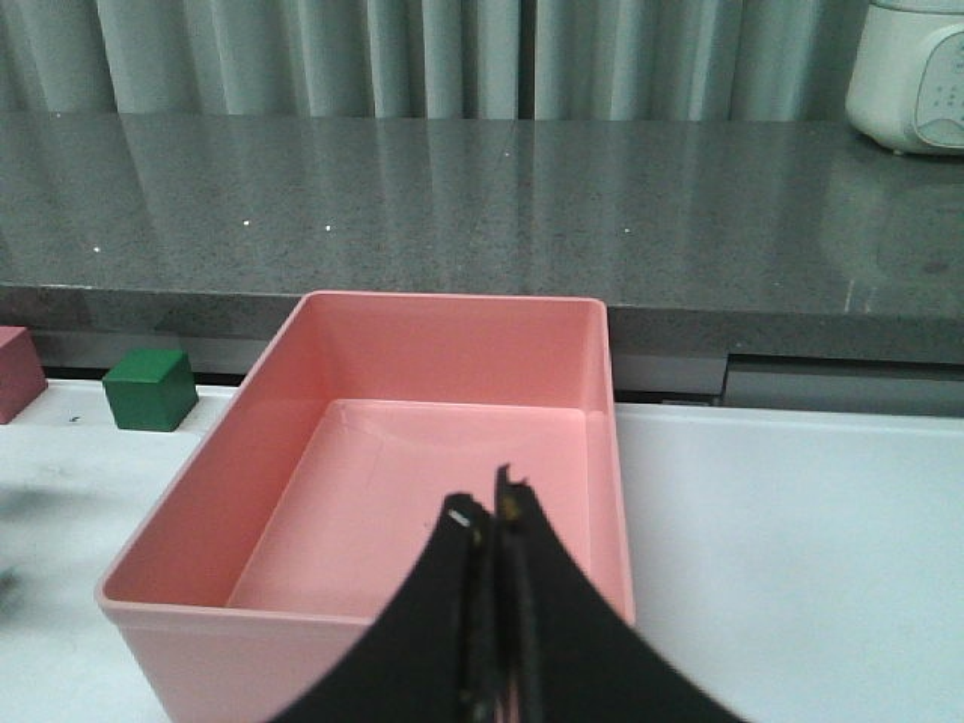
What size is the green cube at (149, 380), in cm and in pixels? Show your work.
Real span ≈ 6.6 cm
Edge pixels: (149, 350), (149, 430)
Span in the image = 430 - 350 = 80 px
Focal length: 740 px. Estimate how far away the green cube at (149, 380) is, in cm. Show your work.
Distance = focal length × real span / span in the image = 740 × 6.6 / 80 = 61.0 cm
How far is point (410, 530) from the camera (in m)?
0.50
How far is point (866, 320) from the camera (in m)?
0.57
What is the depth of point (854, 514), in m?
0.51
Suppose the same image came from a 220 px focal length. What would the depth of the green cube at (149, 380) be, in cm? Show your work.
Distance = focal length × real span / span in the image = 220 × 6.6 / 80 = 18.1 cm
